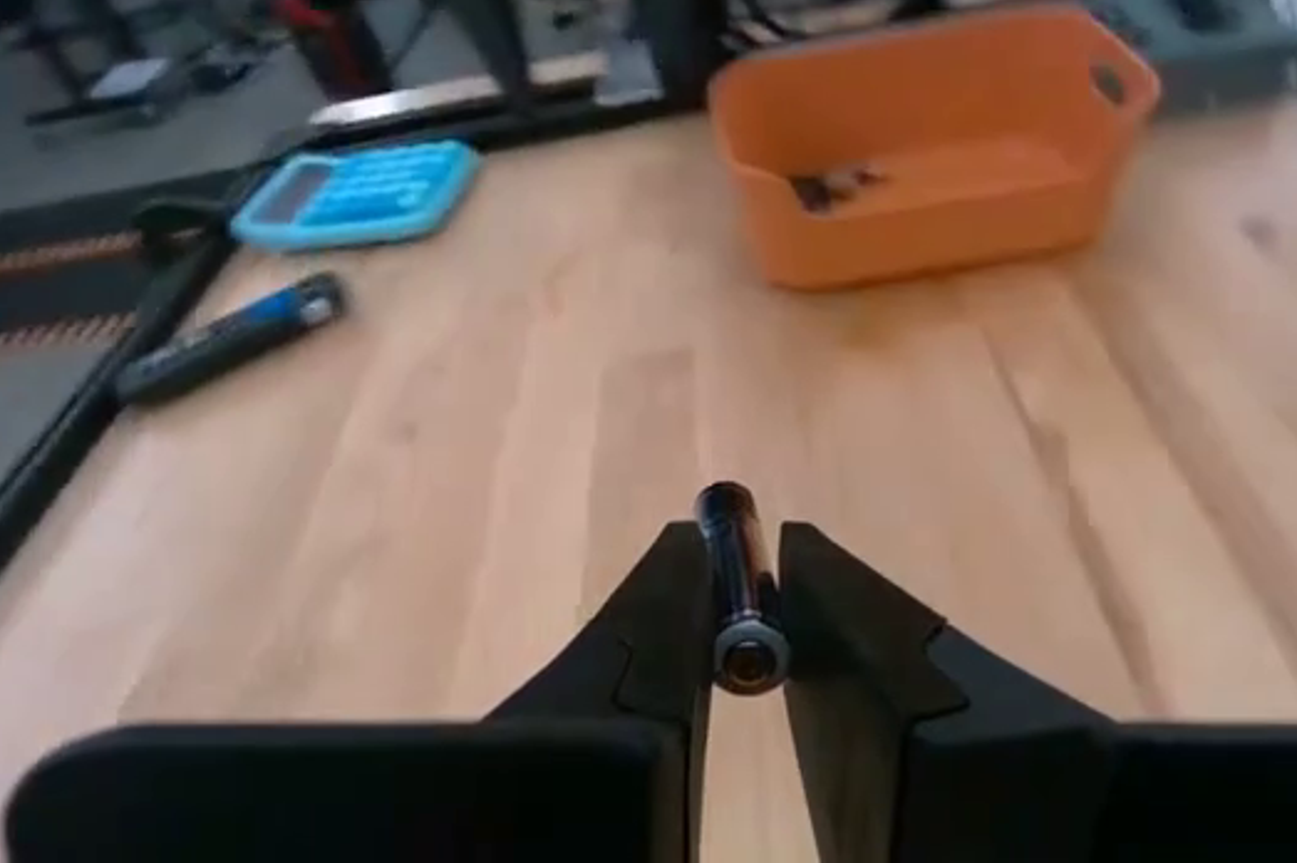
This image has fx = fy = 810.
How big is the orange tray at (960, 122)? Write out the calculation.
True span ≈ 18.8 cm
Edges: (737, 179), (1151, 108)
Span in the image = √((1151 − 737)² + (179 − 108)²) = 420 px
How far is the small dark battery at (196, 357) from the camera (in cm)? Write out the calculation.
True span ≈ 14.1 cm
Edges: (117, 396), (342, 286)
Span in the image = √((342 − 117)² + (396 − 286)²) = 250 px
Depth = focal length × true span / span in the image = 810 × 14.1 / 250 = 45.7 cm
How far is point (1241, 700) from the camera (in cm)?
24.1
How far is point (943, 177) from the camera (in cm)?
47.9
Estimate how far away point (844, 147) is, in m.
0.496
